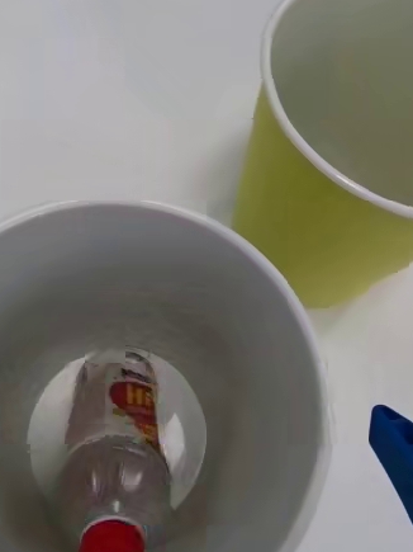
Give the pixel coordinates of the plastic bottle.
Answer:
(117, 468)

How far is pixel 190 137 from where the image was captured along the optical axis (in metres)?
0.556

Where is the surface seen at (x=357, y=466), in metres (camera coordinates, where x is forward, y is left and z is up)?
(0.448, -0.136, -0.171)

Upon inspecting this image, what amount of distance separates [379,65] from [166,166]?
22.9 cm

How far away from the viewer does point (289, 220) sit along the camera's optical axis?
36.0 cm

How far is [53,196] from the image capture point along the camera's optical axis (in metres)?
0.510

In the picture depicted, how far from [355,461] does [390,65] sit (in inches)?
13.35

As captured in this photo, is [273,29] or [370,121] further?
[370,121]

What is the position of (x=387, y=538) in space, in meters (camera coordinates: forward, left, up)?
(0.429, -0.155, -0.226)

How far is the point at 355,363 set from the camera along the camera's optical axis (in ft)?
1.592

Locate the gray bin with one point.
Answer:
(262, 486)

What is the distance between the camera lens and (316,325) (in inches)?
19.44

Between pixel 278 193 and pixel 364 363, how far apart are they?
0.728 ft

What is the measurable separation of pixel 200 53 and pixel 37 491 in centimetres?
50.9

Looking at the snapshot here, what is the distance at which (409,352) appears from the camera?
49.8cm

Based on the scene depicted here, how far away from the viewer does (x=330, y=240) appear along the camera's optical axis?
347mm

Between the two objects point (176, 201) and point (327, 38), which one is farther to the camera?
point (176, 201)

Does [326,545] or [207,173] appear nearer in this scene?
[326,545]

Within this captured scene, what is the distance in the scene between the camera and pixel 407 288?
0.524m
